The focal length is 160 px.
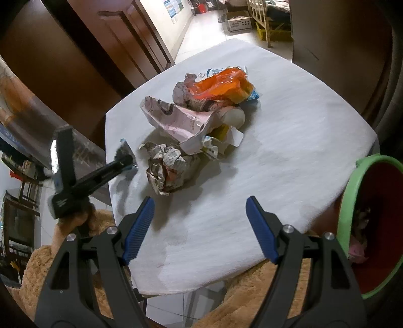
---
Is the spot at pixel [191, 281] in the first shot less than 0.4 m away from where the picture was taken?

yes

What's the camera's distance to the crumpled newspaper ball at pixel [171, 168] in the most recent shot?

~0.212 m

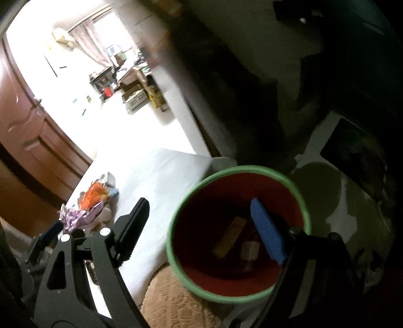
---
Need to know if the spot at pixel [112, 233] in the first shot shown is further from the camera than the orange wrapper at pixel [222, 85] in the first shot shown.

no

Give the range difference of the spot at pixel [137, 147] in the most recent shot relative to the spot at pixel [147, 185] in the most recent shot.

~0.126 m

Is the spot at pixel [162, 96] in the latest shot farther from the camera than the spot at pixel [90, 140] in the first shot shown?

yes

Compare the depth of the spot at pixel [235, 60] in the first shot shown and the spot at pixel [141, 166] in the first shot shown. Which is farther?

the spot at pixel [235, 60] in the first shot shown

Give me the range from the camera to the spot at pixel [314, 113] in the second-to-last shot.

~0.222 m

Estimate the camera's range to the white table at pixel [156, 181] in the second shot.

~0.378 m

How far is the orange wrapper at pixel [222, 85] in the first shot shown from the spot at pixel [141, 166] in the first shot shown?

~0.212 m

